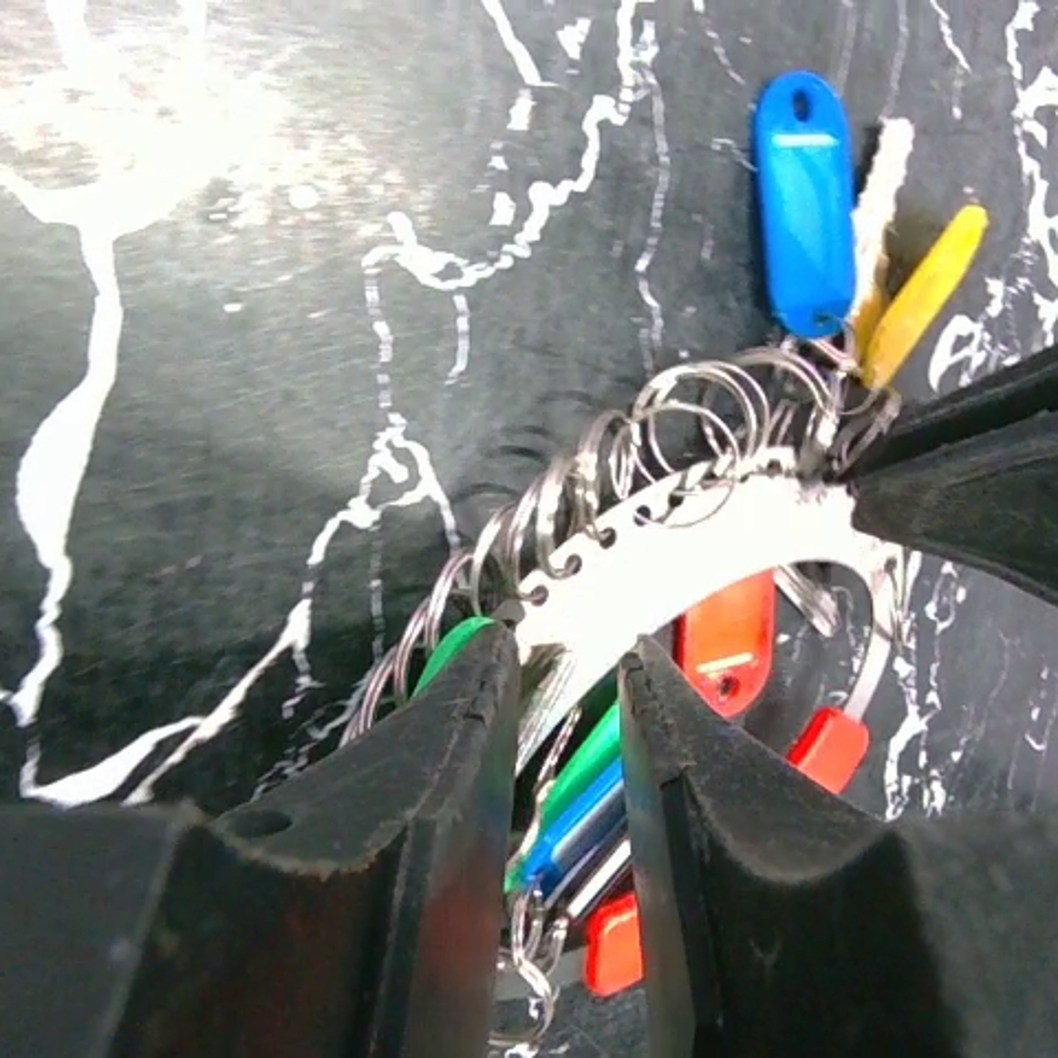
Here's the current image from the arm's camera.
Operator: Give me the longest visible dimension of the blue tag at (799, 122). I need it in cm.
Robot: Approximately 4.8 centimetres
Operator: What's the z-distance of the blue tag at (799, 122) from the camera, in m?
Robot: Approximately 0.173 metres
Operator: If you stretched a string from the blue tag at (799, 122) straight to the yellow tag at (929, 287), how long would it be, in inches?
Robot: Approximately 1.9 inches
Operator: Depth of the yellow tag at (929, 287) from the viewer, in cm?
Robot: Approximately 19.9 centimetres
